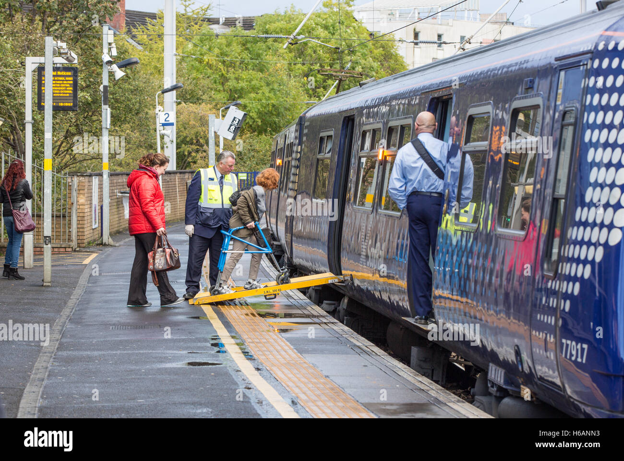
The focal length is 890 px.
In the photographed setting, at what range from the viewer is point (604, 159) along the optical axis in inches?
192

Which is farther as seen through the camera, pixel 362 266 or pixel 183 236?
pixel 183 236

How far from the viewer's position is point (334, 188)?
38.7 feet

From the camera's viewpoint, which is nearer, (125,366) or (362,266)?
(125,366)

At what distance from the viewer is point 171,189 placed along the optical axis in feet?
121

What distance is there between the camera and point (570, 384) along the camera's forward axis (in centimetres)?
507

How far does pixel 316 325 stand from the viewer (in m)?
10.3

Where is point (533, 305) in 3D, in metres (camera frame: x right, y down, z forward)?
(1.38, 0.47, 5.54)

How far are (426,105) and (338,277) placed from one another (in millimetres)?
3425

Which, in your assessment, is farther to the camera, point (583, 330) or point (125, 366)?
point (125, 366)

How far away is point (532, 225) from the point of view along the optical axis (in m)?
5.68

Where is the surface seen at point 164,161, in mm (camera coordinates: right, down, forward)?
(-1885, -879, 11312)

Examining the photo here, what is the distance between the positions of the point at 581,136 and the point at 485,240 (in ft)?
5.03

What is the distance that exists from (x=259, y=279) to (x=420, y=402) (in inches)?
286

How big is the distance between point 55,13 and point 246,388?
894 inches

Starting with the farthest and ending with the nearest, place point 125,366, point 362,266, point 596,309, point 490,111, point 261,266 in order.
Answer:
point 261,266 > point 362,266 > point 125,366 > point 490,111 > point 596,309

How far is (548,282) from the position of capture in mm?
5340

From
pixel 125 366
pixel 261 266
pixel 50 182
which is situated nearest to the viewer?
pixel 125 366

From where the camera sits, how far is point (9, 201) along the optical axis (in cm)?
1495

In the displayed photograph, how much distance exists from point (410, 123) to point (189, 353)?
3.11m

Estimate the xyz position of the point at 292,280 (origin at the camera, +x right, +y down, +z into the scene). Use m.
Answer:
(-0.26, 0.68, 12.03)

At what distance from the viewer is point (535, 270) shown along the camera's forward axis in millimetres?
5523

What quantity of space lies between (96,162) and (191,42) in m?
31.8
